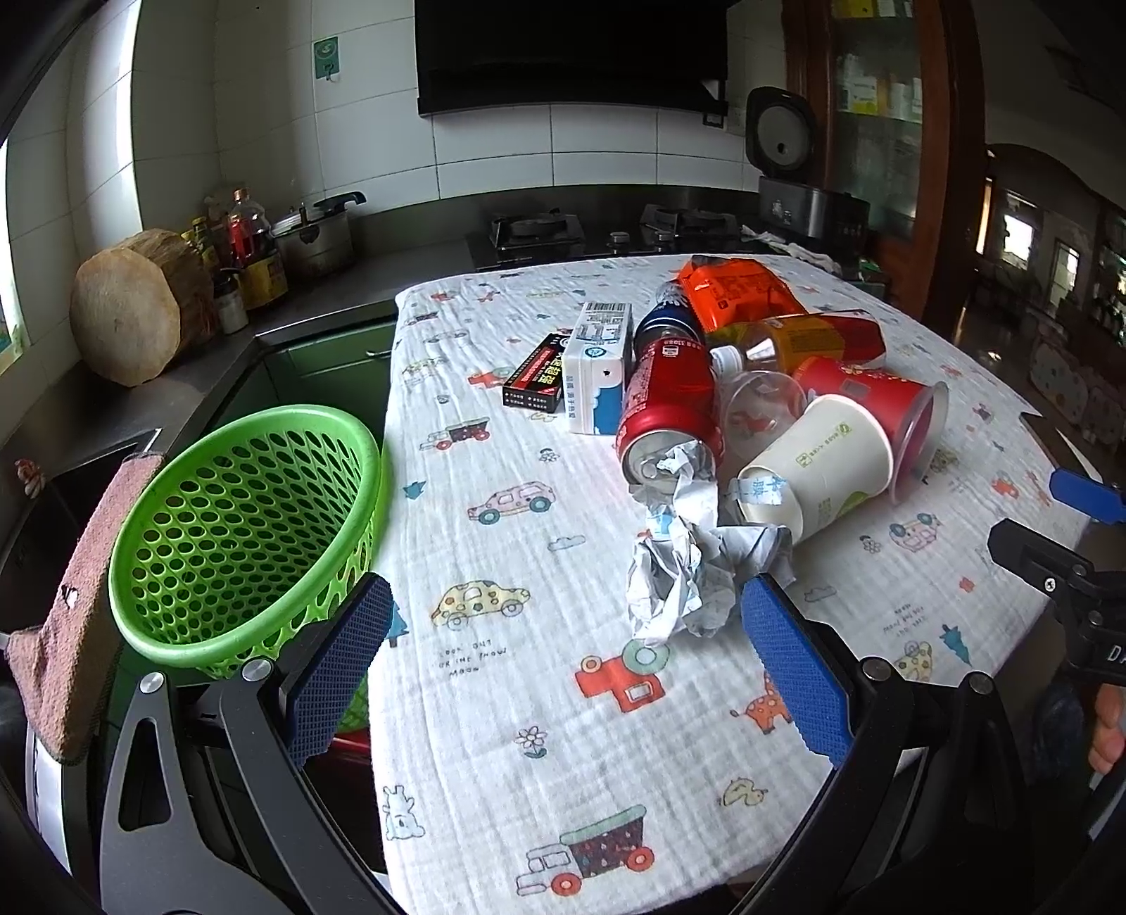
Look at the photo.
> Bucketing x into two bins where bin 0 is the left half, which does the part of the green perforated basket at x=248, y=541 fall in, column 0 or column 1?
column 0
> To push the green perforated basket at x=248, y=541 out of the shot without it ever being centred, should the camera turn right or left?
right
